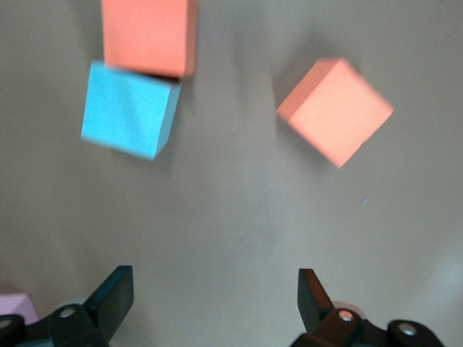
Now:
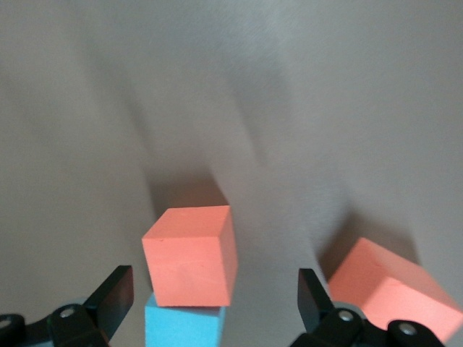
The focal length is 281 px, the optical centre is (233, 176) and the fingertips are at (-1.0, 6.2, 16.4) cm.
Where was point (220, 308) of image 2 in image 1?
[175, 80]
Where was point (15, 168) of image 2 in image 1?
out of view
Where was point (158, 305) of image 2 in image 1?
[105, 65]
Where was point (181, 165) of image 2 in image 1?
out of view
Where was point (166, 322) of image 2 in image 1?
[112, 88]
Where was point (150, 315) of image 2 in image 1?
[95, 77]
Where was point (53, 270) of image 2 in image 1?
out of view
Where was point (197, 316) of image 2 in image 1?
[148, 85]
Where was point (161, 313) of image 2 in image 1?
[108, 76]
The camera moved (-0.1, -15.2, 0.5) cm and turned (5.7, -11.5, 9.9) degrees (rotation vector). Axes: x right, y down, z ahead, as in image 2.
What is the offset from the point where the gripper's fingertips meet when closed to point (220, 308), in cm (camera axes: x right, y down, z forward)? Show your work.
Same point in image 1: (175, 80)
Lens distortion: small
Without the rotation = (175, 80) rotated by (-5.7, 11.5, -9.9) degrees = (220, 118)
Shift in y = 118 - 308 = -190 px
Pixels from centre = 118 - 176 = -58 px
Depth = (focal length * move down - pixels from centre * move ahead) / shift = (281 * (-15.2) - (-58) * 0.5) / (-190) = (-4271.2 - (-29)) / (-190) = -4242.2 / (-190) = 22.3 cm
Right of the camera = (x - centre x) * depth / focal length = (220 - 233) * 22.3 / 281 = -1.0 cm
Down from the camera = (y - centre y) * depth / focal length = (308 - 176) * 22.3 / 281 = 10.5 cm
Offset = (right, down, depth) - fingertips = (-1.0, 10.5, 22.3) - (-1.0, 6.2, 16.4) = (0.0, 4.3, 5.9) cm
Would the fingertips close on that exact spot? no
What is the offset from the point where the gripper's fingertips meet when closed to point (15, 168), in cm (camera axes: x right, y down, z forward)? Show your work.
Same point in image 1: out of view, so can't triangulate
Depth ≈ 27.4 cm
Right of the camera ≈ -21.5 cm
Down from the camera ≈ -0.8 cm
Offset = (right, down, depth) - fingertips = (-21.5, -0.8, 27.4) - (-1.0, 6.2, 16.4) = (-20.5, -7.0, 11.0) cm
Would the fingertips close on that exact spot? no
